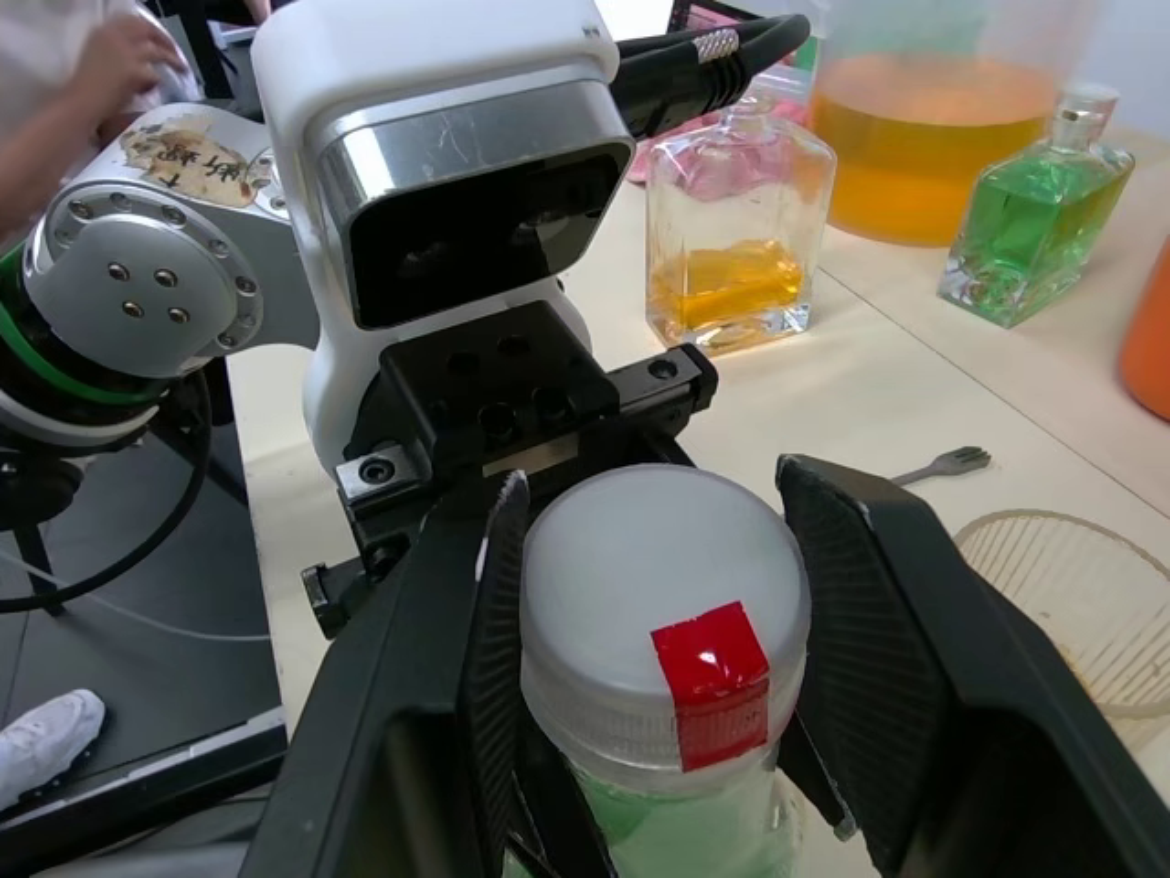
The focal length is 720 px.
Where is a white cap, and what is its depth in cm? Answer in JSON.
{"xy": [651, 558], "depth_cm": 8.8}
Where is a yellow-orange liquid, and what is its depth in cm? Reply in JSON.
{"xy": [708, 293], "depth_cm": 41.5}
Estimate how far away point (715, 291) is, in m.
0.415
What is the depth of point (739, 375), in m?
0.425
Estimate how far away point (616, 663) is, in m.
0.081
